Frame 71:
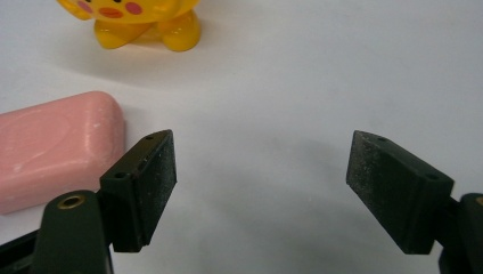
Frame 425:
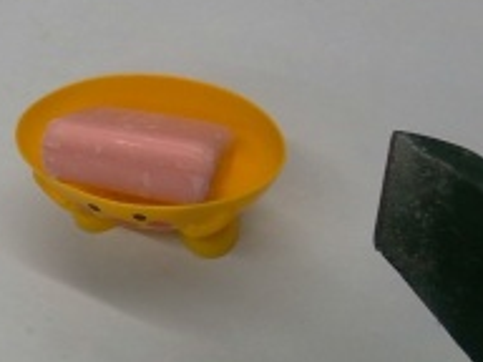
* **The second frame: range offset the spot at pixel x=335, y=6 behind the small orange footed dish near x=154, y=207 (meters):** 0.156
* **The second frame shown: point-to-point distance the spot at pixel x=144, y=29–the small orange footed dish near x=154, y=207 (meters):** 0.196
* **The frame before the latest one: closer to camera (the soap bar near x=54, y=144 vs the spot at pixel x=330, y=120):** soap bar near x=54, y=144
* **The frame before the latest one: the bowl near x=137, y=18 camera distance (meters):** 0.161
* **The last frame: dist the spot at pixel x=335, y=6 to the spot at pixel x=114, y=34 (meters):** 0.151
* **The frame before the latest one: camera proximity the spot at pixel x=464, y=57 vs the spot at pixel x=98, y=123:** spot at pixel x=98, y=123
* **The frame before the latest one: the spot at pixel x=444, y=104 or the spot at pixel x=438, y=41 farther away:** spot at pixel x=438, y=41
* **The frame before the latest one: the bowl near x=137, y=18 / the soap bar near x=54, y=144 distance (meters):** 0.094
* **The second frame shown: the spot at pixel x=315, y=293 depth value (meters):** 0.259
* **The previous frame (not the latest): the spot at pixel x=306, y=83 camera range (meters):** 0.160
